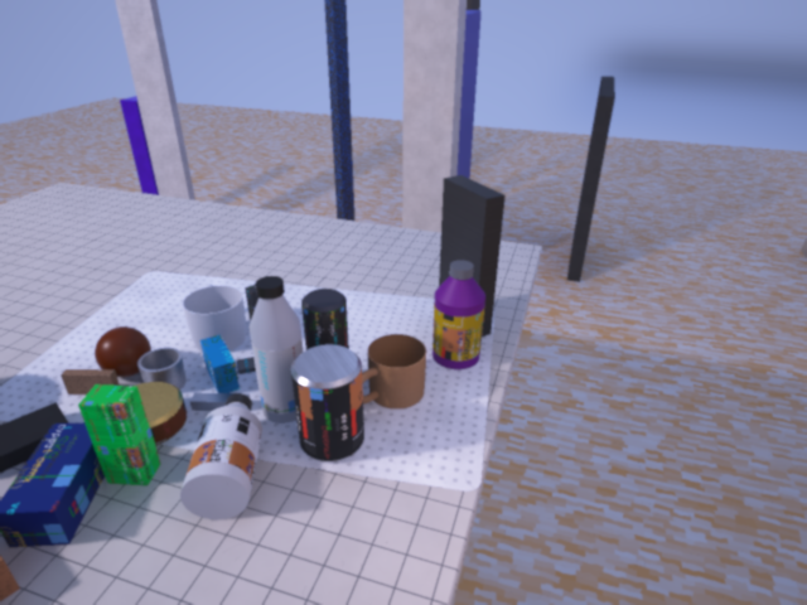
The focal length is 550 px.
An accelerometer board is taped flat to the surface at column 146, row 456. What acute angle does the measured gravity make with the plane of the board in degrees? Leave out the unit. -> 0
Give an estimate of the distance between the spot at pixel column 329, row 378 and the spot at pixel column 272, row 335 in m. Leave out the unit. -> 0.088
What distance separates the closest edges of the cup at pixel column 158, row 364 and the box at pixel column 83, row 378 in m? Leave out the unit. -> 0.030
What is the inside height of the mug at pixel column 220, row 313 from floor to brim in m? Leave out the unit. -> 0.065
